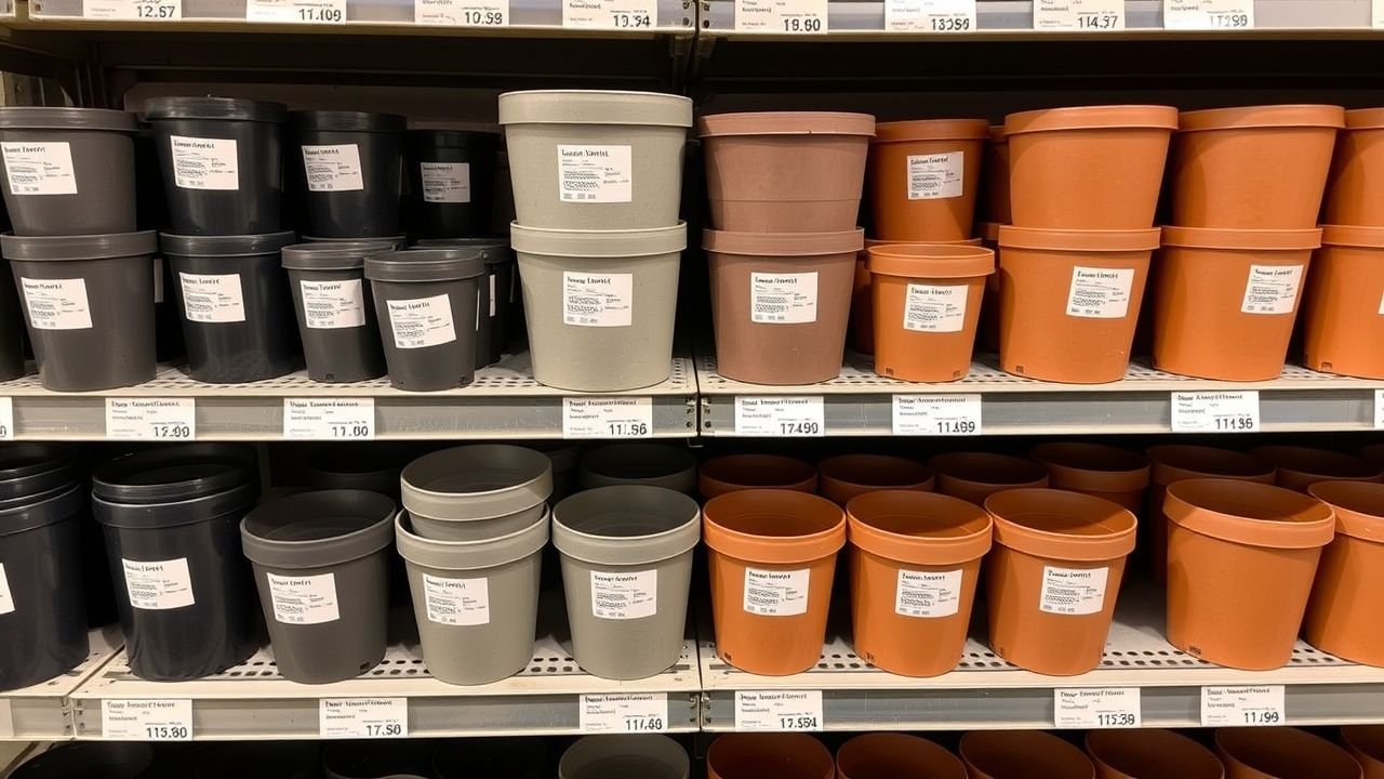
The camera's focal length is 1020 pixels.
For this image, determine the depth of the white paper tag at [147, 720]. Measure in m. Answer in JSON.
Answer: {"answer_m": 1.041}
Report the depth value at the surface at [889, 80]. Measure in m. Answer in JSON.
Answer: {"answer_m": 1.397}
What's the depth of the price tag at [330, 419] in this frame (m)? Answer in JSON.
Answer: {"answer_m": 1.007}
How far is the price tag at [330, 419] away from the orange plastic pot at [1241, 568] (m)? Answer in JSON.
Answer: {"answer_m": 0.940}
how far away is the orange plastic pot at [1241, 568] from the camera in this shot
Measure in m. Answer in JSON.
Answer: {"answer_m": 1.057}
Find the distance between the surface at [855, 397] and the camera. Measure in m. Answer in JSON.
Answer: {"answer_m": 1.027}
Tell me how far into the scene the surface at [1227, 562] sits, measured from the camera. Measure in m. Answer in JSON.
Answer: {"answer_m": 1.063}
